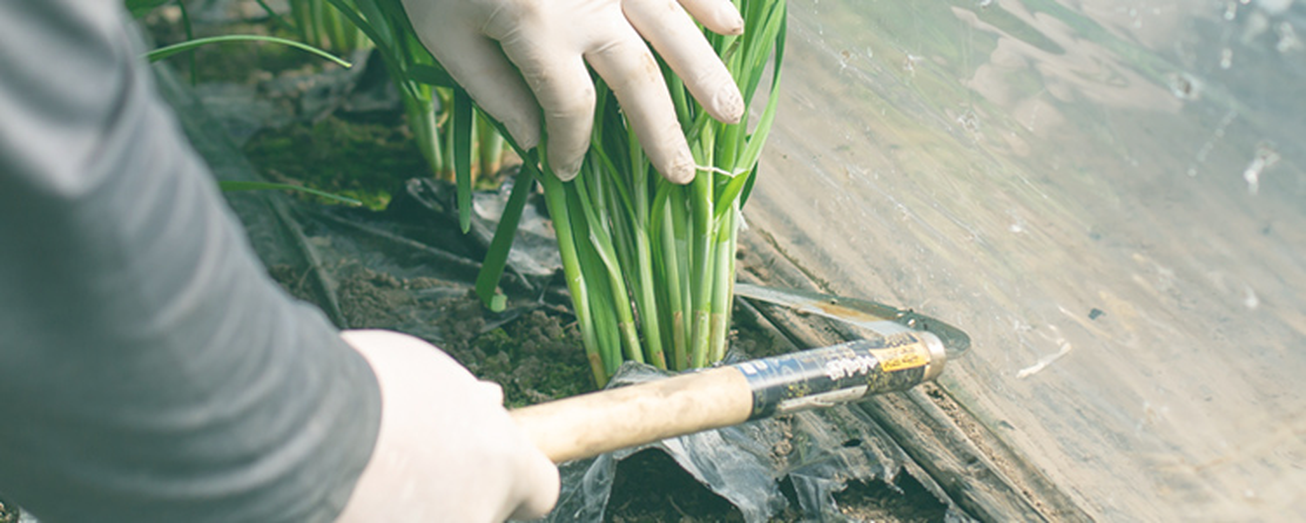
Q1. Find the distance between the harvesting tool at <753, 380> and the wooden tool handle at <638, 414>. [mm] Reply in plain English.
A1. The distance from the harvesting tool at <753, 380> to the wooden tool handle at <638, 414> is 68 millimeters.

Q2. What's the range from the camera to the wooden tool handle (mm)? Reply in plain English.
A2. The distance between the camera and the wooden tool handle comes out to 447 millimeters.

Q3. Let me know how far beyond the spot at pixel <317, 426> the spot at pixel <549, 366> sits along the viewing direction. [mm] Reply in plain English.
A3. The spot at pixel <549, 366> is farther from the camera than the spot at pixel <317, 426> by 344 millimeters.

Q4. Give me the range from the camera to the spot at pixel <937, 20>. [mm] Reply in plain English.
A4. From the viewpoint of this photo, the spot at pixel <937, 20> is 558 millimeters away.

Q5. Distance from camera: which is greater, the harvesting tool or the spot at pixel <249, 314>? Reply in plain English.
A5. Of the harvesting tool and the spot at pixel <249, 314>, the one sitting further away is the harvesting tool.

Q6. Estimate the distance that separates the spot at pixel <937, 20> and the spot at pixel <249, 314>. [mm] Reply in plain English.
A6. The real-world distance between the spot at pixel <937, 20> and the spot at pixel <249, 314> is approximately 408 millimeters.

